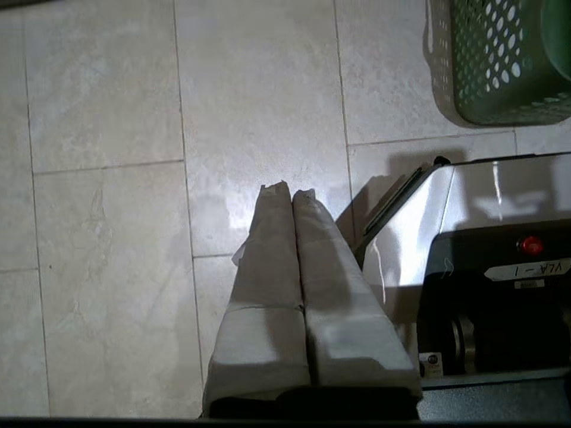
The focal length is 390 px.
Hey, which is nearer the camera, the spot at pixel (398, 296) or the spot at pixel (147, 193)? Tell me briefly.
That would be the spot at pixel (398, 296).
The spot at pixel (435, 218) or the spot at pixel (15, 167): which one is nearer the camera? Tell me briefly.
Should be the spot at pixel (435, 218).
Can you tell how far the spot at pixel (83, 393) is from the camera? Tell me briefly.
31.5 inches from the camera.
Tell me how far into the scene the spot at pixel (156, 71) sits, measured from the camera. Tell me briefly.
Roughly 31.8 inches.
